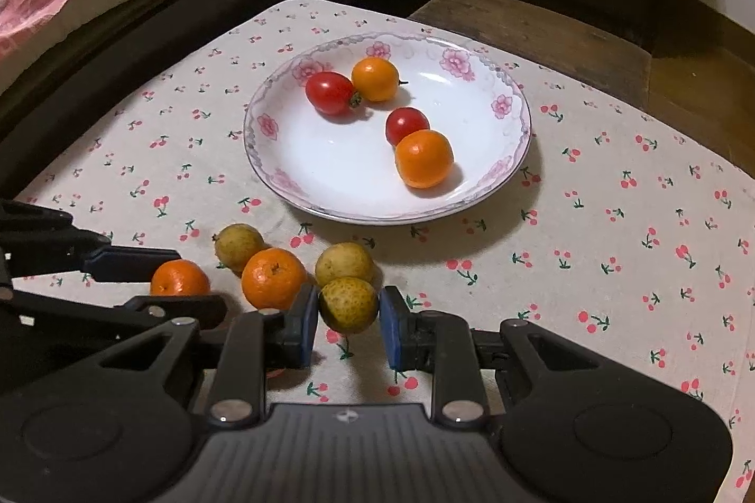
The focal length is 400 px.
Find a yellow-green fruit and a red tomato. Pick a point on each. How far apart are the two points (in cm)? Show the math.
Yellow-green fruit: pixel (347, 301), depth ≈ 13.6 cm
Red tomato: pixel (405, 120), depth ≈ 24.0 cm
Gap in the image plane ≈ 9.4 cm
Depth gap = 24.0 − 13.6 = 10.4 cm
Straight-line distance = √(gap in the image plane² + depth gap²) = √(9.4² + 10.4²) = 14.0 cm
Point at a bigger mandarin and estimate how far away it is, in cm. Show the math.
Position in the image: (423, 154)
Edges: (396, 168), (451, 149)
Span in the image = √((451 − 396)² + (168 − 149)²) = 58 px
Physical span ≈ 3.4 cm
Distance from the camera = focal length × physical span / span in the image = 400 × 3.4 / 58 = 23.4 cm
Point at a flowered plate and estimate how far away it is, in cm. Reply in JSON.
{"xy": [332, 168], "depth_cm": 25.5}
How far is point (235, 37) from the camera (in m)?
0.393
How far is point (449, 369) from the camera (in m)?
0.071
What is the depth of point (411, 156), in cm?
21.9
